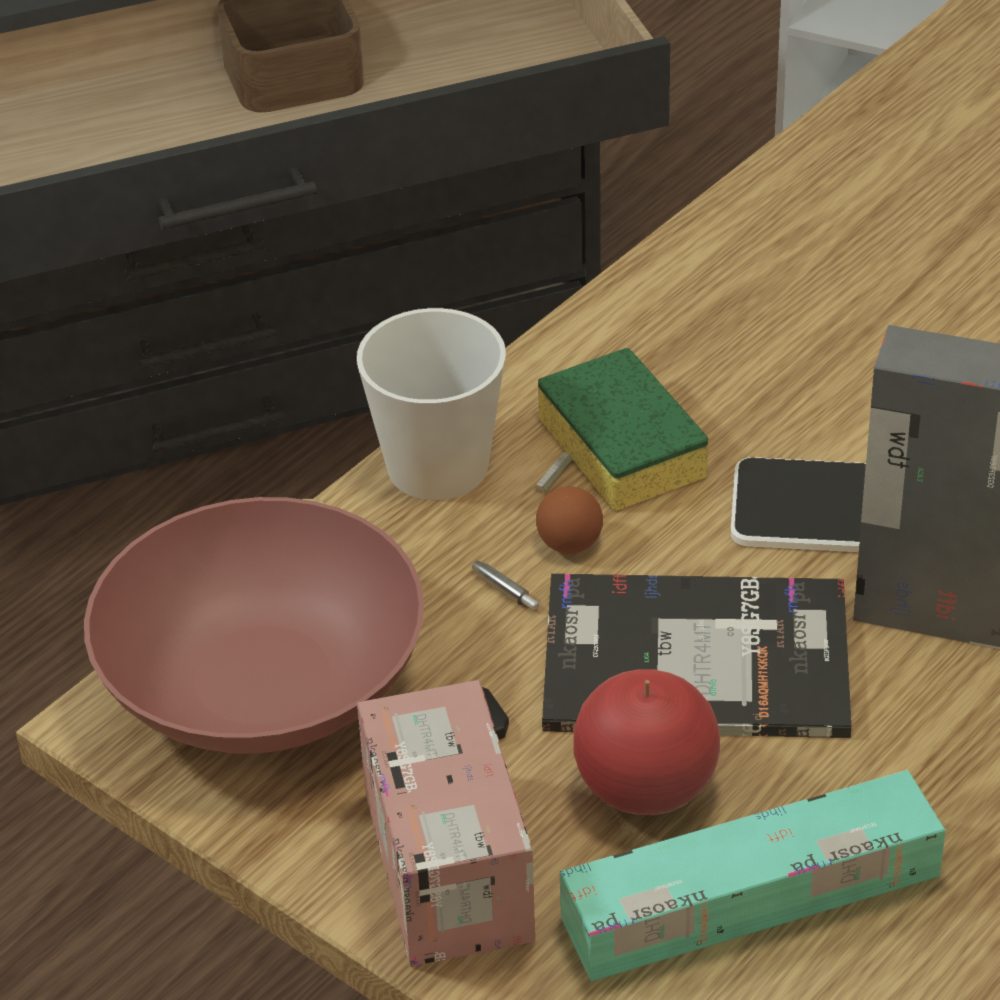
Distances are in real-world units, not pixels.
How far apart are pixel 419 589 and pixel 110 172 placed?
881 mm

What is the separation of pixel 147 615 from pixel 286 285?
1.198 metres

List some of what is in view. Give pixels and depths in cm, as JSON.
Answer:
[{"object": "bowl", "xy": [254, 623], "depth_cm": 157.2}]

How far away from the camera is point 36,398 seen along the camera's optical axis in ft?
8.863

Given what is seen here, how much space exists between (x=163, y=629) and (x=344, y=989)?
842 mm

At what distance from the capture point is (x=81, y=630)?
265.2 cm

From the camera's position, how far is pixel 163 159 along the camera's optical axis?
2.296 meters

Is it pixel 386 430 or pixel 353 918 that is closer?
pixel 353 918

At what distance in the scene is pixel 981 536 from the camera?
1492 mm

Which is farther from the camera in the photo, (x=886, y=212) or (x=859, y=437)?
(x=886, y=212)

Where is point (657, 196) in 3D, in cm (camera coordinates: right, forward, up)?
(18.2, 314.8, 35.1)

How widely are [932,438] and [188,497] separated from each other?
56.80 inches

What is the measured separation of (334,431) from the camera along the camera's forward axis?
2.859 m

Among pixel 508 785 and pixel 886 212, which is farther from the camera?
pixel 886 212

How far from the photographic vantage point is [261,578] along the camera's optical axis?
1583 mm

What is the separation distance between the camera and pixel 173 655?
1.551 metres

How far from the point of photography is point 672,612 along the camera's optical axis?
5.125 feet

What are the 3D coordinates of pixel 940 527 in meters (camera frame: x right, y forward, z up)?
(0.242, 1.497, -0.015)
